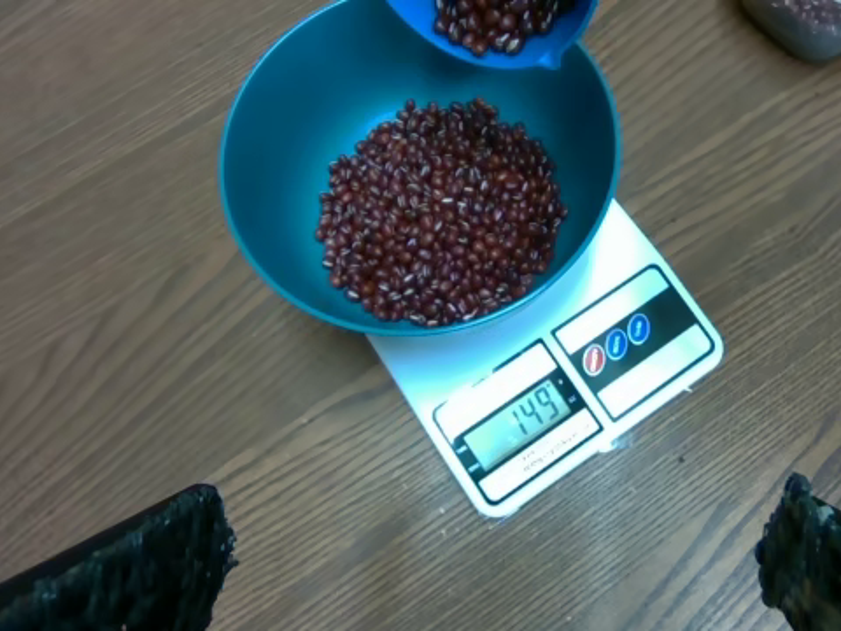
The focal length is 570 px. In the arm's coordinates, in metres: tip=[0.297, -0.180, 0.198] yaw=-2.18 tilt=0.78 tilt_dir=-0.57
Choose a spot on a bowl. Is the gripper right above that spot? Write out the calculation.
Bowl: at (277, 193)
Going straight down, the gripper lands at: (517, 510)
Gap right in the image ≈ -0.114 m
Gap up in the image ≈ 0.142 m
Image right, in the arm's axes = (cos(yaw), sin(yaw)) = (cos(-2.18), sin(-2.18)) = (-0.572, -0.820)
Image up, in the arm's axes = (-sin(yaw), cos(yaw)) = (0.820, -0.572)
Move = gap right × image right + gap up × image up = -0.114 × (-0.572, -0.820) + 0.142 × (0.820, -0.572) = (0.182, 0.012) m
Goal = tip + move = (0.297, -0.180) + (0.182, 0.012) = (0.479, -0.168) m
Distance to move = √(0.182² + 0.012²) = 0.182 m
Lined up (within 0.02 m)? 0.182 ≥ 0.02, so no
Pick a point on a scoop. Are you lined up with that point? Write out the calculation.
Scoop: at (496, 27)
Going straight down, the gripper lands at: (517, 510)
Gap right in the image ≈ -0.008 m
Gap up in the image ≈ 0.203 m
Image right, in the arm's axes = (cos(yaw), sin(yaw)) = (cos(-2.18), sin(-2.18)) = (-0.572, -0.820)
Image up, in the arm's axes = (-sin(yaw), cos(yaw)) = (0.820, -0.572)
Move = gap right × image right + gap up × image up = -0.008 × (-0.572, -0.820) + 0.203 × (0.820, -0.572) = (0.171, -0.110) m
Goal = tip + move = (0.297, -0.180) + (0.171, -0.110) = (0.468, -0.290) m
Distance to move = √(0.171² + (-0.110)²) = 0.203 m
Lined up (within 0.02 m)? 0.203 ≥ 0.02, so no
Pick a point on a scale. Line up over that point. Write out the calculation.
Scale: at (656, 342)
Going straight down, the gripper lands at: (517, 510)
Gap right in the image ≈ 0.072 m
Gap up in the image ≈ 0.083 m
Image right, in the arm's axes = (cos(yaw), sin(yaw)) = (cos(-2.18), sin(-2.18)) = (-0.572, -0.820)
Image up, in the arm's axes = (-sin(yaw), cos(yaw)) = (0.820, -0.572)
Move = gap right × image right + gap up × image up = 0.072 × (-0.572, -0.820) + 0.083 × (0.820, -0.572) = (0.027, -0.107) m
Goal = tip + move = (0.297, -0.180) + (0.027, -0.107) = (0.324, -0.287) m
Distance to move = √(0.027² + (-0.107)²) = 0.110 m
Lined up already (within 0.02 m)? 0.110 ≥ 0.02, so no
